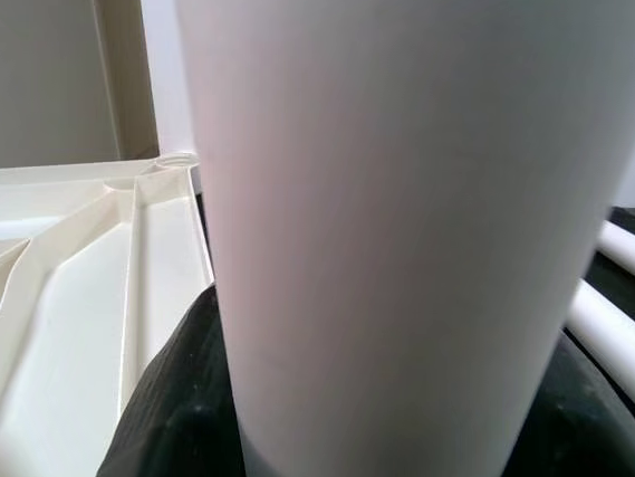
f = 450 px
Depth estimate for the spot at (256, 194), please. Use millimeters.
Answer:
51
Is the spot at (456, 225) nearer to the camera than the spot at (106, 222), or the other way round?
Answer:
spot at (456, 225)
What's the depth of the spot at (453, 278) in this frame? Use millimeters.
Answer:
51
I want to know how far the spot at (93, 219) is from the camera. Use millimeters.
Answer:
383
